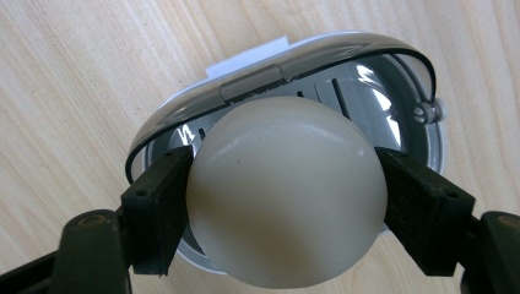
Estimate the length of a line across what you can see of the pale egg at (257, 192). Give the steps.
Real span ≈ 6.0 cm
Edge pixels: (187, 192), (386, 192)
Span in pixels = 386 - 187 = 199 px
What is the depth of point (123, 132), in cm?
15.7
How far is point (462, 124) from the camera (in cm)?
15.4
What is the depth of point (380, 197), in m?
0.078
